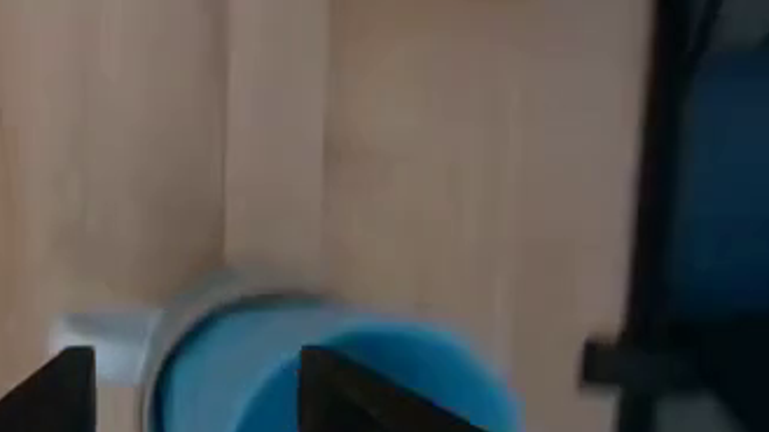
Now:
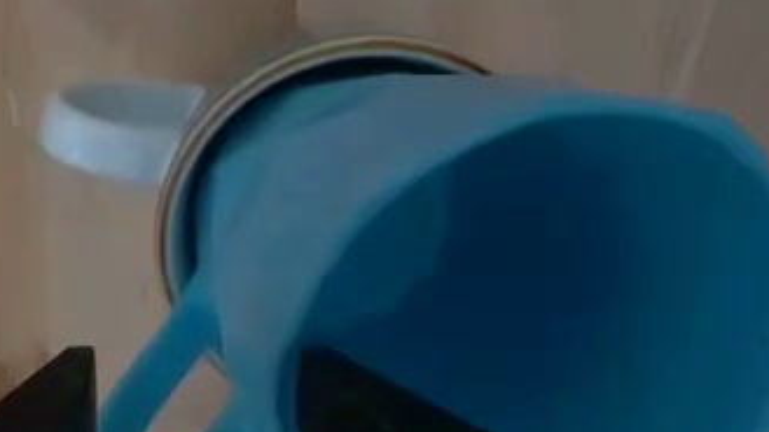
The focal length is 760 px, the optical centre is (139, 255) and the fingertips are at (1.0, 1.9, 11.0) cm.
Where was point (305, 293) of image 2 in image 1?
out of view
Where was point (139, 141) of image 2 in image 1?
[118, 350]
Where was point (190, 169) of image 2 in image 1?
[158, 369]
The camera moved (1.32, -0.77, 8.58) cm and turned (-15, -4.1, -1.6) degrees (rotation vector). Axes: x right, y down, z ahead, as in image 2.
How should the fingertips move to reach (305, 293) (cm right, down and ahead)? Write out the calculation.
Same point in image 1: out of view, so can't triangulate
Depth by eye ≈ 9.9 cm
Right of the camera = (x - centre x) × depth / focal length = (305 - 139) × 9.9 / 760 = 2.2 cm
Down from the camera = (y - centre y) × depth / focal length = (293 - 255) × 9.9 / 760 = 0.5 cm
From the fingertips = (right, down, depth) - fingertips = (2.2, 0.5, 9.9) - (1.0, 1.9, 11.0) = (1.2, -1.4, -1.1) cm
Would the fingertips close on that exact spot? maybe
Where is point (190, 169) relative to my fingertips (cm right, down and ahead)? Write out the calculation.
Same point in image 1: (158, 369)
Lens distortion: small
Without the rotation = (158, 369) rotated by (15, 4.1, 1.6) degrees = (212, 170)
Shift in x = 212 - 190 = 22 px
Pixels from centre = 212 - 139 = 73 px
Depth = (focal length × move right - pixels from centre × move ahead) / shift = (760 × 1.32 - 73 × 8.58) / 22 = (1003.2 - 626.34) / 22 = 376.86 / 22 = 17.1 cm
Right of the camera = (x - centre x) × depth / focal length = (190 - 139) × 17.1 / 760 = 1.1 cm
Down from the camera = (y - centre y) × depth / focal length = (169 - 255) × 17.1 / 760 = -1.9 cm
From the fingertips = (right, down, depth) - fingertips = (1.1, -1.9, 17.1) - (1.0, 1.9, 11.0) = (0.1, -3.8, 6.1) cm
Would the fingertips close on that exact spot? no
